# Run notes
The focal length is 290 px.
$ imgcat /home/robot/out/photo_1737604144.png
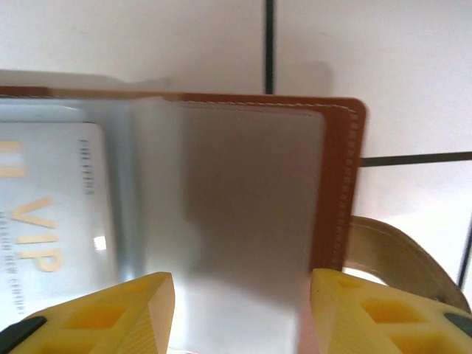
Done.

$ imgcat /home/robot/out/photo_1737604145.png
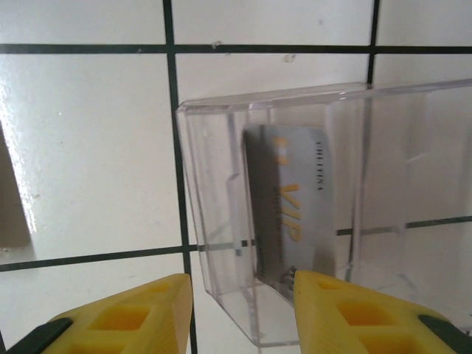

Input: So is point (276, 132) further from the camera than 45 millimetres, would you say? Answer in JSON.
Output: {"estimate": true}
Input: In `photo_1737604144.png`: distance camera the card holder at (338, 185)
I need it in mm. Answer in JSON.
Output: {"estimate_mm": 97}
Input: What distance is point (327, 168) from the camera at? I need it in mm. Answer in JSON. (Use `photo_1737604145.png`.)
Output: {"estimate_mm": 96}
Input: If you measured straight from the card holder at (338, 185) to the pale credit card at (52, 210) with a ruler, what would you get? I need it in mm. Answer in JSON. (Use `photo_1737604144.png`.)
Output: {"estimate_mm": 93}
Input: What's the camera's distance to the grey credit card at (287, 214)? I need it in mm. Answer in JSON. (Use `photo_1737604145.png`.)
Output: {"estimate_mm": 111}
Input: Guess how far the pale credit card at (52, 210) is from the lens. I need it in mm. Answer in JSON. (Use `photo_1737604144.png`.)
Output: {"estimate_mm": 91}
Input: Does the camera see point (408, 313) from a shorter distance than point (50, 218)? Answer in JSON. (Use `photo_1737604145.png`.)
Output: {"estimate": true}
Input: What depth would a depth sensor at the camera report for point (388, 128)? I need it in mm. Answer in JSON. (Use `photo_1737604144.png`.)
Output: {"estimate_mm": 116}
